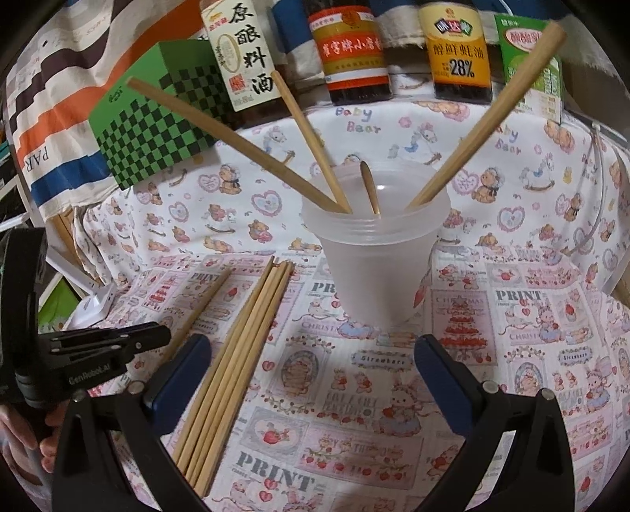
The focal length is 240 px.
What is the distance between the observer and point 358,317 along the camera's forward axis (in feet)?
0.605

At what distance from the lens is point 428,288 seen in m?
0.197

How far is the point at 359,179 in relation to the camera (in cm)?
17.4

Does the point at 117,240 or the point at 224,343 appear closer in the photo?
the point at 224,343

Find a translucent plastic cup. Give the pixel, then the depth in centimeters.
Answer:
(374,268), 13.5 centimeters

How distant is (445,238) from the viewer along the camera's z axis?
22.6cm

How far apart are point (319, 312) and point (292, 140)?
155mm

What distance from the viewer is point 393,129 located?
0.166 metres

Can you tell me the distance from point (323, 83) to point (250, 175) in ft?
0.436

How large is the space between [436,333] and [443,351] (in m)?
0.088

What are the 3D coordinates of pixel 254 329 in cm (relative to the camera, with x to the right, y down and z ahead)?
(-5.1, 5.5, 20.0)

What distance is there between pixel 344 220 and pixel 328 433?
130mm

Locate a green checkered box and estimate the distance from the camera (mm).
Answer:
(158, 118), 169 mm

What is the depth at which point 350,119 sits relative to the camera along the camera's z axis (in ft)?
0.557

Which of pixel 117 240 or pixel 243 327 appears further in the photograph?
pixel 117 240

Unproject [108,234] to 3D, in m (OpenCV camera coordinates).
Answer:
(-0.447, -0.068, 0.380)

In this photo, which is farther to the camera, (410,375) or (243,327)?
(243,327)

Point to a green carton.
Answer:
(512,52)

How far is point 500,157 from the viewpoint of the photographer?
148 millimetres

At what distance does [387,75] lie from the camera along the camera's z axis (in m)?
0.167
